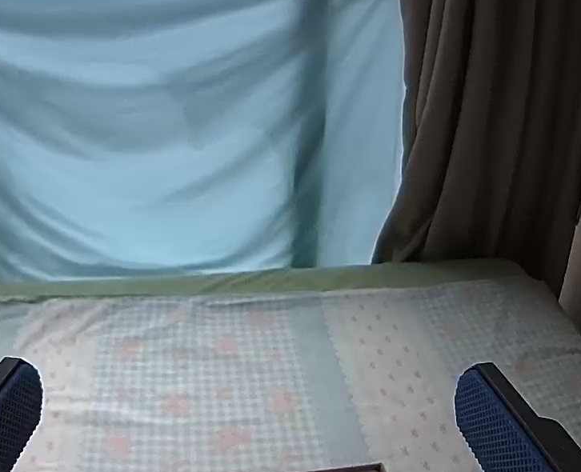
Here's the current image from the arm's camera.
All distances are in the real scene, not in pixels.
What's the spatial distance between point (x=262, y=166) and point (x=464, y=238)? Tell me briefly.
I'd say 0.511 m.
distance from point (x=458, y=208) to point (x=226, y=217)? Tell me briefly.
It comes to 0.560 m.
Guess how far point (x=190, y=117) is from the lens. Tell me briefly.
It's about 1.074 m away.
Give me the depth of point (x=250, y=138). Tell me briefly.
Around 1.124 m.
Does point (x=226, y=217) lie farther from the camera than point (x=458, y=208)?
Yep
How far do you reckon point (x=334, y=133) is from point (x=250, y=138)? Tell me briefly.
That's roughly 0.201 m.
